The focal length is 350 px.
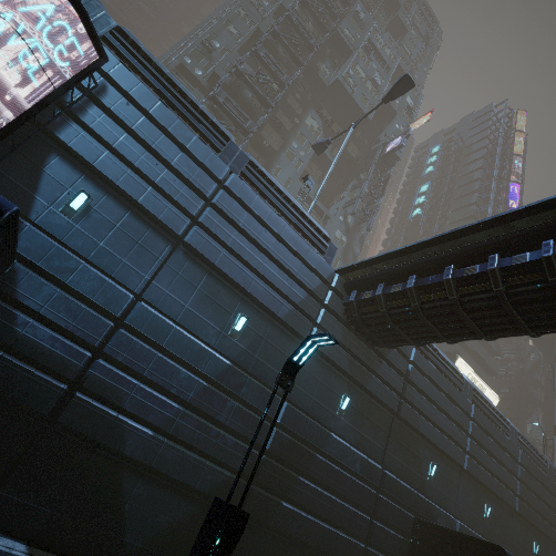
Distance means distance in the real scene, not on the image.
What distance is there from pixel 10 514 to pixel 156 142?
415 inches

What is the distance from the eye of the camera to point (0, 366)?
25.7 feet

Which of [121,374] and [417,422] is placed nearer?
[121,374]

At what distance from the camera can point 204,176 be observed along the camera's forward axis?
12.3m

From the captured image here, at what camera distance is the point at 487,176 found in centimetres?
6152

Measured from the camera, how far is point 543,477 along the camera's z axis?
23055 millimetres

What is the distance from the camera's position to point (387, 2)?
57.7 meters

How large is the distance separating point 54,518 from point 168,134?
1120cm

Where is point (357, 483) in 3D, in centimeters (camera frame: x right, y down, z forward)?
(304, 793, 1336)

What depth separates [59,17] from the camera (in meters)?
10.6

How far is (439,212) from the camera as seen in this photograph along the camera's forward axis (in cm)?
5649

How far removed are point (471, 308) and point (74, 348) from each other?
11.6 m

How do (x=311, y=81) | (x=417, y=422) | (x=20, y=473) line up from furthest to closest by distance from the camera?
(x=311, y=81) → (x=417, y=422) → (x=20, y=473)

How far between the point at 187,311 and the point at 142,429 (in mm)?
3562

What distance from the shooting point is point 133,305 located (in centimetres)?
1032

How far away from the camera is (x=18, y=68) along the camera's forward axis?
31.8 feet

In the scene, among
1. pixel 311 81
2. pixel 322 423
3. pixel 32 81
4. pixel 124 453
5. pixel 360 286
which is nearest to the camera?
pixel 124 453

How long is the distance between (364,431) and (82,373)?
432 inches

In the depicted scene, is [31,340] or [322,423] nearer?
[31,340]

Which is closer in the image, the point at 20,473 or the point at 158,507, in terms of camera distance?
the point at 20,473

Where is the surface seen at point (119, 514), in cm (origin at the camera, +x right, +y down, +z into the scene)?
(-404, 601, 868)

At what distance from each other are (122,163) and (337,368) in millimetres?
10606

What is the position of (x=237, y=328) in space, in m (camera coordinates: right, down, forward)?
(-1.38, 1.73, 11.90)
